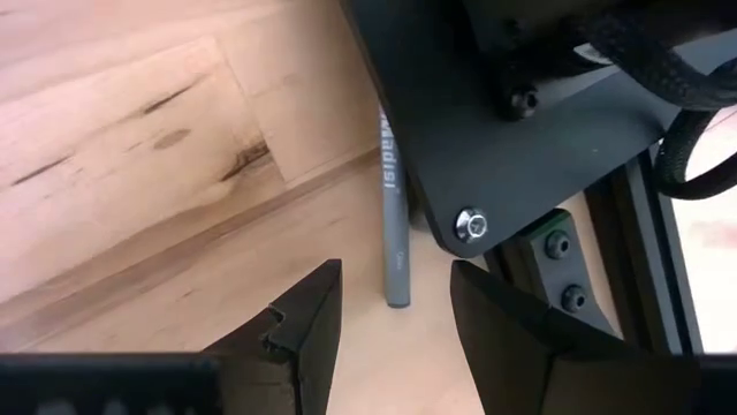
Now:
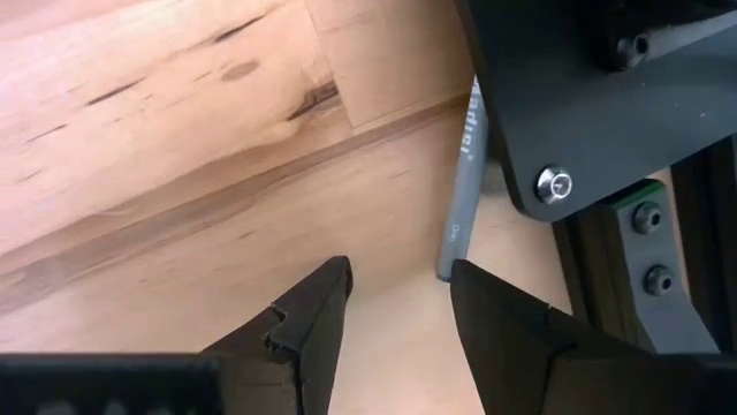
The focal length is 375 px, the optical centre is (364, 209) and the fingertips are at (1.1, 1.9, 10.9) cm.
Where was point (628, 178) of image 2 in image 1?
[536, 212]
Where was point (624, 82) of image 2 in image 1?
[522, 130]
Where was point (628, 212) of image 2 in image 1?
[540, 241]
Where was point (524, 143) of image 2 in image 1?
[439, 188]
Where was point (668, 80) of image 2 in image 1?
[560, 125]
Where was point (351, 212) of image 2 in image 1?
[292, 261]
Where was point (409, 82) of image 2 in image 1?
[335, 136]
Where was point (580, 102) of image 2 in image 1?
[486, 149]
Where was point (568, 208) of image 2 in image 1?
[486, 244]
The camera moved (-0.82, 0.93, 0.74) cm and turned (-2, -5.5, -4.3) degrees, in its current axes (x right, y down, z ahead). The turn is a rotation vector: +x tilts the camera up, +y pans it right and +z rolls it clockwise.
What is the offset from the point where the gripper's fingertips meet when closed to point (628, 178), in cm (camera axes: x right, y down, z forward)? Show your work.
In image 1: (536, 212)
Lens distortion: small
Corrected for the turn = (536, 212) rotated by (2, 5.5, 4.3) degrees = (581, 214)
Parallax in x = 581 - 628 = -47 px
Pixels from centre = 581 - 364 = 217 px
Depth = (focal length * move right - pixels from centre * move ahead) / parallax = (375 * (-0.82) - 217 * 0.74) / (-47) = (-307.5 - 160.58) / (-47) = -468.08 / (-47) = 10.0 cm
Right of the camera = (x - centre x) * depth / focal length = (628 - 364) * 10.0 / 375 = 7.0 cm
Down from the camera = (y - centre y) * depth / focal length = (178 - 209) * 10.0 / 375 = -0.8 cm
From the fingertips = (right, down, depth) - fingertips = (7.0, -0.8, 10.0) - (1.1, 1.9, 10.9) = (5.9, -2.7, -0.9) cm
Between the fingers? no
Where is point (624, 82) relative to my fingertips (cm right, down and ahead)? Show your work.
In image 1: (522, 130)
Lens distortion: small
Corrected for the turn = (522, 130) rotated by (2, 5.5, 4.3) degrees = (574, 126)
Parallax in x = 574 - 624 = -50 px
Pixels from centre = 574 - 364 = 210 px
Depth = (focal length * move right - pixels from centre * move ahead) / parallax = (375 * (-0.82) - 210 * 0.74) / (-50) = (-307.5 - 155.4) / (-50) = -462.9 / (-50) = 9.3 cm
Right of the camera = (x - centre x) * depth / focal length = (624 - 364) * 9.3 / 375 = 6.4 cm
Down from the camera = (y - centre y) * depth / focal length = (82 - 209) * 9.3 / 375 = -3.1 cm
From the fingertips = (right, down, depth) - fingertips = (6.4, -3.1, 9.3) - (1.1, 1.9, 10.9) = (5.3, -5.0, -1.6) cm
Between the fingers? no
